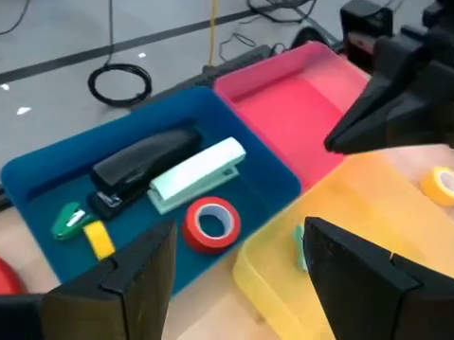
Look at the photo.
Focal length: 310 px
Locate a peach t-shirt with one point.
I can't tell, because I don't see any peach t-shirt.

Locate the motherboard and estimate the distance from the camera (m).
I don't see the motherboard anywhere in the frame.

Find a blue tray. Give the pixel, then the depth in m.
(45, 174), 0.31 metres

